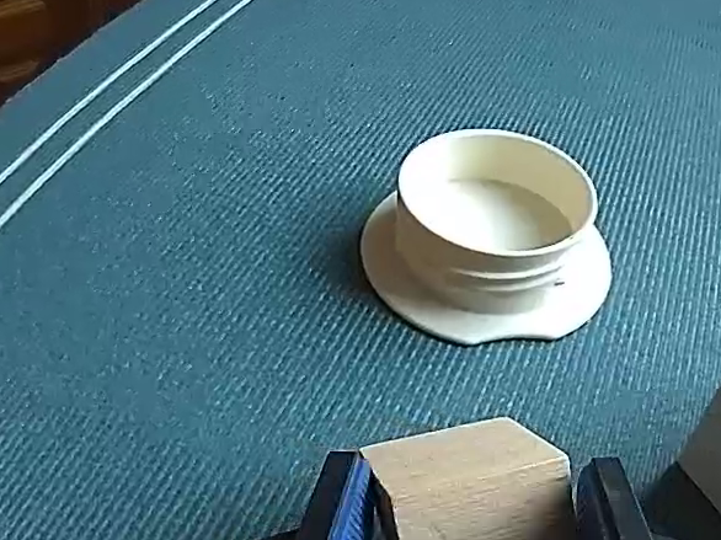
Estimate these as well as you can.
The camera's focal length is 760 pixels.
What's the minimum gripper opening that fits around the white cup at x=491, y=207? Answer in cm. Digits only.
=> 4.7
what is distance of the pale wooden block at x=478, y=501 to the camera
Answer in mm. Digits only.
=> 112
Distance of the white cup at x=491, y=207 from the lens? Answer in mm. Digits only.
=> 189
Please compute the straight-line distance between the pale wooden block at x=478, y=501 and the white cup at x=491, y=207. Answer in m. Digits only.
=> 0.093
